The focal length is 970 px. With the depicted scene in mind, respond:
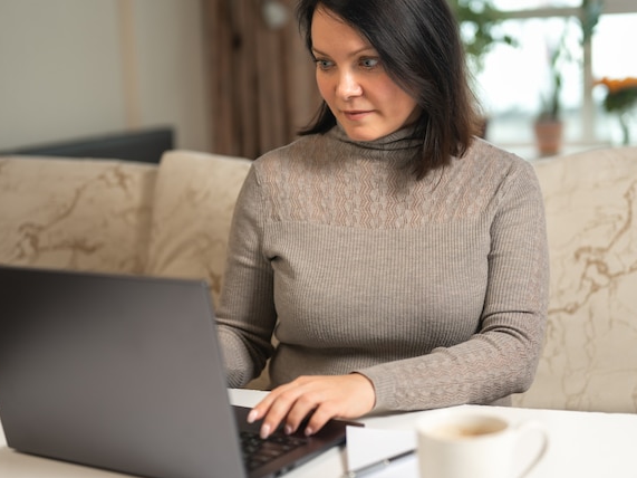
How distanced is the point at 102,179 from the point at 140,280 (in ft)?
4.73

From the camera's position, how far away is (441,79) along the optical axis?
1.41 meters

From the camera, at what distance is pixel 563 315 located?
170cm

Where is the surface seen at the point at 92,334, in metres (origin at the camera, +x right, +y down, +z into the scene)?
(-0.21, 0.09, 0.91)

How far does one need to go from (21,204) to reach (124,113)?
1.91 m

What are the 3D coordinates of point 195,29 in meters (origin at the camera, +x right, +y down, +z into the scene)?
(-0.58, -0.99, 4.57)

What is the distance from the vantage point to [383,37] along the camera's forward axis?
1.33 metres

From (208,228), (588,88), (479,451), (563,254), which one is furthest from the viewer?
(588,88)

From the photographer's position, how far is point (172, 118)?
443cm

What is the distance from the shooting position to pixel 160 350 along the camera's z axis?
0.86 meters

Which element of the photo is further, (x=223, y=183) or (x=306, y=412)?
(x=223, y=183)

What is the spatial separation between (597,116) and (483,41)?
70 centimetres

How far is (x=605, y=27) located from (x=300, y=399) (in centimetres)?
370

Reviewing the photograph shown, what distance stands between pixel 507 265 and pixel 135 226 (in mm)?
1082

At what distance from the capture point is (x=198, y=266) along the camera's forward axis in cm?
201

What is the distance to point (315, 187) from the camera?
4.84 ft

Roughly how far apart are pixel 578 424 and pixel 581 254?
26.9 inches

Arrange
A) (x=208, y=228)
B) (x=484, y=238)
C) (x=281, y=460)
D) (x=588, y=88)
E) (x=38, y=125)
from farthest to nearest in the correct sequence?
1. (x=588, y=88)
2. (x=38, y=125)
3. (x=208, y=228)
4. (x=484, y=238)
5. (x=281, y=460)

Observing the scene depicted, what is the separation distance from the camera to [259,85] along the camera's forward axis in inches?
177

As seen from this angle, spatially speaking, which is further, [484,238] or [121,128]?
[121,128]

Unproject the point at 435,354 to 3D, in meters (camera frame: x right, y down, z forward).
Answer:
(0.15, 0.15, 1.23)

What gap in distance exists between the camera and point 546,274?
1352 mm
